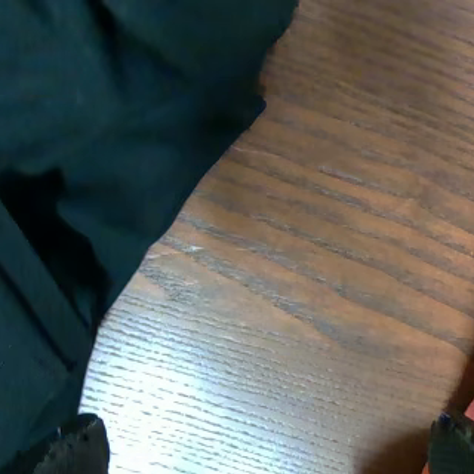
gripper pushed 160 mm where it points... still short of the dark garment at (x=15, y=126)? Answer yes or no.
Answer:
No.
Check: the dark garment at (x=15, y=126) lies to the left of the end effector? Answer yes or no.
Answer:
Yes.
